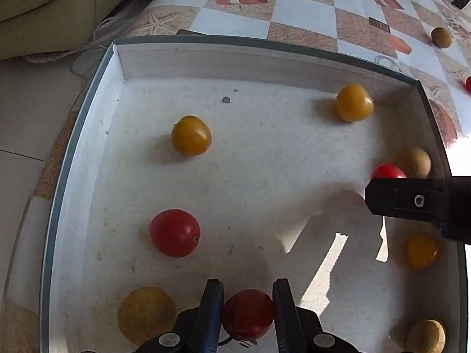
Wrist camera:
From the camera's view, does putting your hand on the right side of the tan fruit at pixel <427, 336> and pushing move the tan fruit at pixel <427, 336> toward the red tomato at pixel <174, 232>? yes
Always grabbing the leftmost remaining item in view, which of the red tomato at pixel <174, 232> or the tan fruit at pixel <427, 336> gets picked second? the tan fruit
